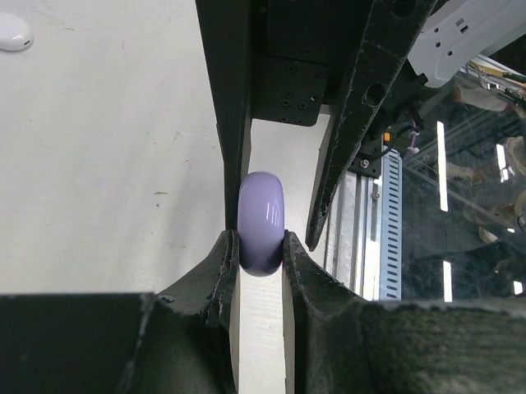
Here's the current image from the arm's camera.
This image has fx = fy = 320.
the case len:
1.8 in
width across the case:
0.8 in
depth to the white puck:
15.5 in
